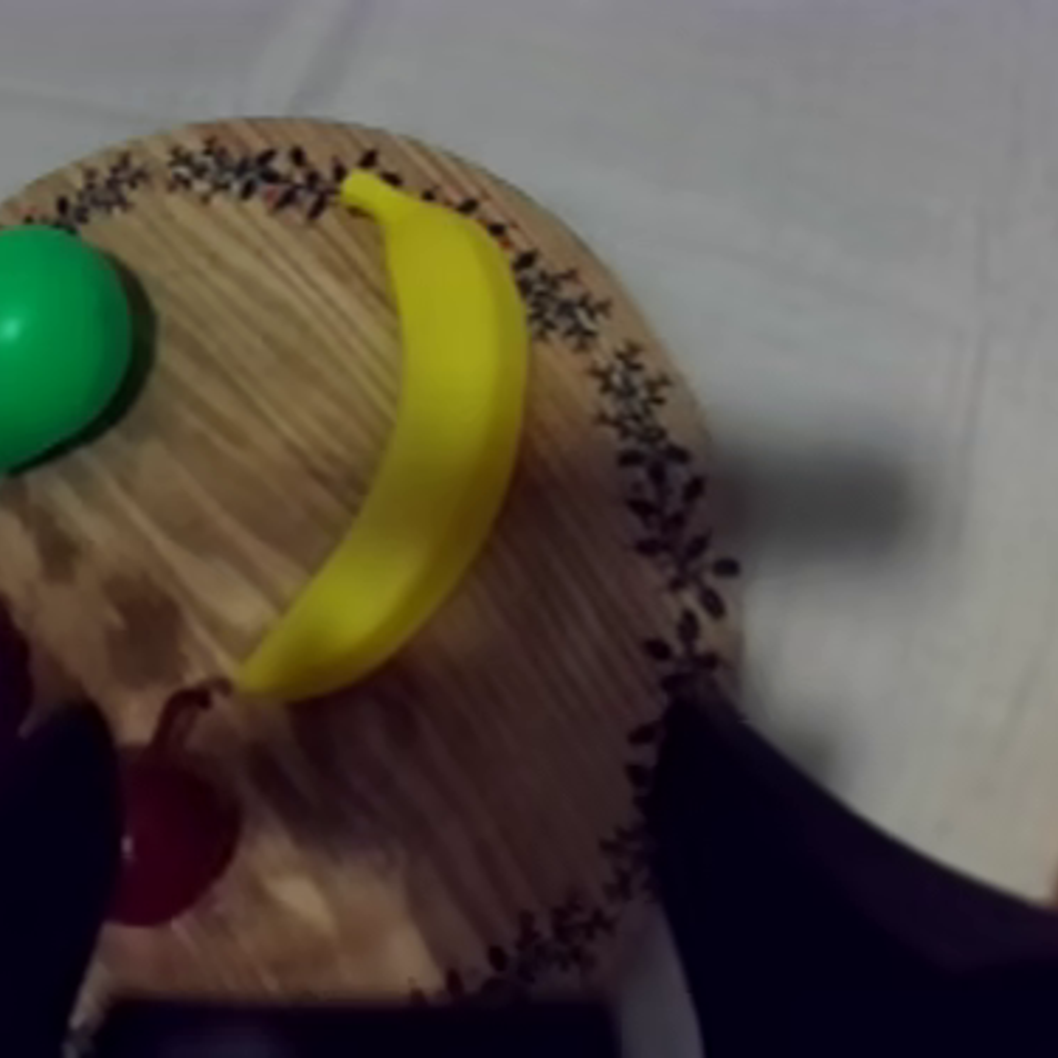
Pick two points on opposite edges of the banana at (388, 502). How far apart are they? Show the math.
Real size ≈ 12.5 cm
Opposite edges: (350, 682), (452, 211)
Apparent size = √((452 - 350)² + (682 - 211)²) = 482 px
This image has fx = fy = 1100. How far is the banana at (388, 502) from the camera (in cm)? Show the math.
Depth = focal length · real size / apparent size = 1100 · 12.5 / 482 = 28.5 cm
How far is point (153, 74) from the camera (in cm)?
34.6
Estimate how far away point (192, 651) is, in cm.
30.7
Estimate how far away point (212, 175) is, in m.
0.321
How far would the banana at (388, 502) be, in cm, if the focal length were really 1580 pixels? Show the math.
Depth = focal length · real size / apparent size = 1580 · 12.5 / 482 = 41.0 cm
